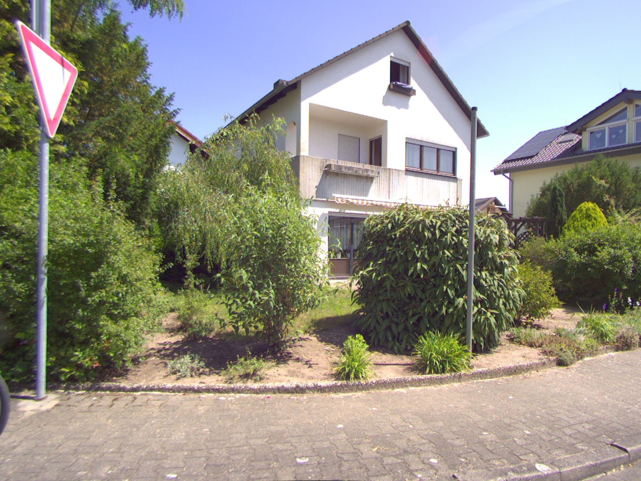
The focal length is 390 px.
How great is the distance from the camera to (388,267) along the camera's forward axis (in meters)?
5.34

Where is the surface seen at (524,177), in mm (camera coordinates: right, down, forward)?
(13732, -4076, 26571)

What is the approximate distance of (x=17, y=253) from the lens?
3.74m

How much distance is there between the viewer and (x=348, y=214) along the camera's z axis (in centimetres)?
1283

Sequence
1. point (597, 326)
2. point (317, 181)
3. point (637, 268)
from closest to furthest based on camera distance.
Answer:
point (597, 326)
point (637, 268)
point (317, 181)

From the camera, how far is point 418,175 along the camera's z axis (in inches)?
561

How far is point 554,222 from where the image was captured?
12.4 meters

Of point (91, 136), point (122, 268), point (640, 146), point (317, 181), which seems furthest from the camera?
point (640, 146)

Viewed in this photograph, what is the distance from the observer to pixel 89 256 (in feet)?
12.0

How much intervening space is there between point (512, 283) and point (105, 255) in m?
4.85

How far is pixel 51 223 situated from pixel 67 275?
508 mm

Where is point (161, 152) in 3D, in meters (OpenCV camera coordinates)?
(-3.49, -1.86, 8.67)

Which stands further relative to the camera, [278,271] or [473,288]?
[473,288]

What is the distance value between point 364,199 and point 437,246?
25.4ft

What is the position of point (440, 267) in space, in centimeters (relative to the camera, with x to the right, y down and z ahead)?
(153, 33, 502)

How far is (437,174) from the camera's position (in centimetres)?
1480

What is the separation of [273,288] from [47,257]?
7.27 ft

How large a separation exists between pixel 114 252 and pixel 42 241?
60 cm

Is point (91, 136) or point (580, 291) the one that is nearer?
point (91, 136)

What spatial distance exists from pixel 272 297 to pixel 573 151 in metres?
25.0

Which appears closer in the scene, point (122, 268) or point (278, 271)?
point (122, 268)

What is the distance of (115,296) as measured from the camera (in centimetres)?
380

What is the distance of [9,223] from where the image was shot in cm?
416
